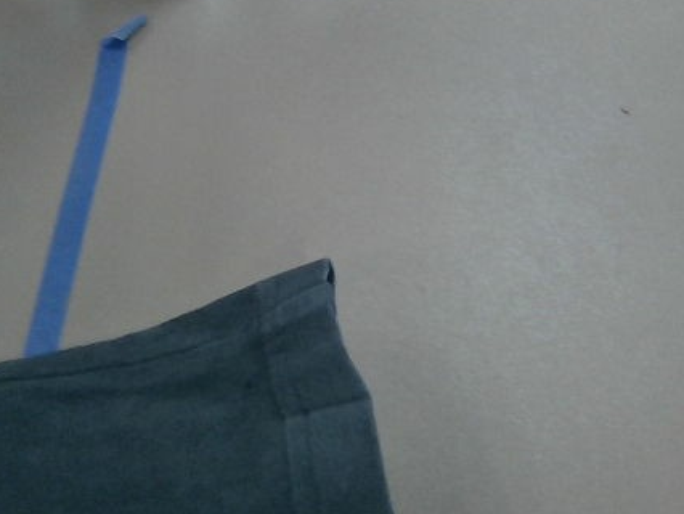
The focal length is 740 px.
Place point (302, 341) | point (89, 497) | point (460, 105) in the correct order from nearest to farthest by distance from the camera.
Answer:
point (89, 497), point (302, 341), point (460, 105)

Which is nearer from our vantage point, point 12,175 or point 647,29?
point 12,175

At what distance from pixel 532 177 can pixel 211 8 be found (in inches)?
5.38

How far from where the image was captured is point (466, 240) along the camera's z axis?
24.0cm

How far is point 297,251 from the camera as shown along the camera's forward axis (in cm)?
23.6

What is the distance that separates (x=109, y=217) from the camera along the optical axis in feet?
0.79

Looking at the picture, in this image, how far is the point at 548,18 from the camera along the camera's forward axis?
0.943 ft

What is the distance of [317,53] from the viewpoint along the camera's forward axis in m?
0.28

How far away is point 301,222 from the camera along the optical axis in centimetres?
24.2

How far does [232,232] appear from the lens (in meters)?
0.24

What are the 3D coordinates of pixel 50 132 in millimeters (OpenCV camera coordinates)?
(-101, -43, 256)

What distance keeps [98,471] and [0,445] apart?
28 millimetres

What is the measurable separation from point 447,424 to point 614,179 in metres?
0.10

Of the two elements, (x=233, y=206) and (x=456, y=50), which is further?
(x=456, y=50)

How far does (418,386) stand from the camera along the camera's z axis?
216 mm

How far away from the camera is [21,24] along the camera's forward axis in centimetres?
27.9

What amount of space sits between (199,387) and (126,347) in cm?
2.6

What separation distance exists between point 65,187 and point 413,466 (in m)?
0.14

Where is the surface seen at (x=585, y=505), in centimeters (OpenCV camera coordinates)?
(6.6, 6.7, 20.2)

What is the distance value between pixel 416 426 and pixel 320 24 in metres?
0.16

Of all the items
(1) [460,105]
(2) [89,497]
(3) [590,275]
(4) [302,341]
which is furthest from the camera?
(1) [460,105]

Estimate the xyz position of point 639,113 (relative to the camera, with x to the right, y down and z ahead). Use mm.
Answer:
(106, -51, 267)
